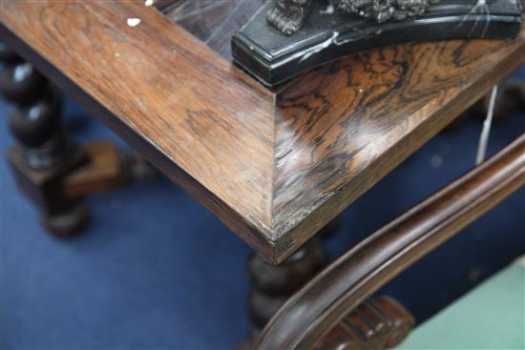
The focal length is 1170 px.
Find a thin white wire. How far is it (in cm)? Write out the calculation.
Location: (486, 129)
Edges: (478, 164), (496, 85)
Span in the image = √((496 - 478)² + (164 - 85)²) = 81 px
Physical span ≈ 14.0 cm
Distance from the camera = focal length × physical span / span in the image = 1170 × 14.0 / 81 = 202.2 cm
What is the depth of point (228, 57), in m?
1.766
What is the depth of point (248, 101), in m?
1.708
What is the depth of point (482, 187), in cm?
165.1
